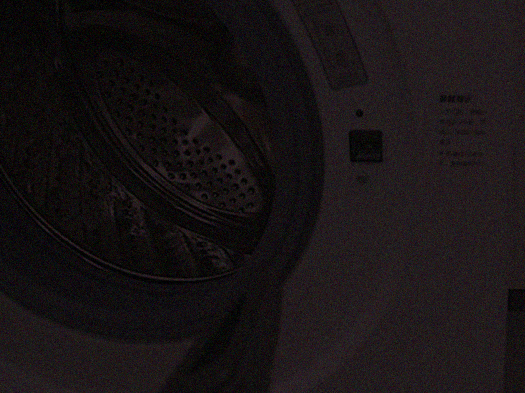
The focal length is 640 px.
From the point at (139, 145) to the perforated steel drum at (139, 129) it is 2.2 cm.
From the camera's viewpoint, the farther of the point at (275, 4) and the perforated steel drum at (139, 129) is the perforated steel drum at (139, 129).
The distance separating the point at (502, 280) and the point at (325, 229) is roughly 13.2 cm.
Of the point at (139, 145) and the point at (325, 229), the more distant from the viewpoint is the point at (139, 145).
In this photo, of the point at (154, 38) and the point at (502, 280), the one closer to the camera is the point at (502, 280).
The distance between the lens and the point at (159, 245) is 87.1 cm.
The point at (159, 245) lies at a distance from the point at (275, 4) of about 50.5 cm.
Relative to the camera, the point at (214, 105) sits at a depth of 88.6 cm.
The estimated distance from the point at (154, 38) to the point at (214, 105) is 10.8 cm.
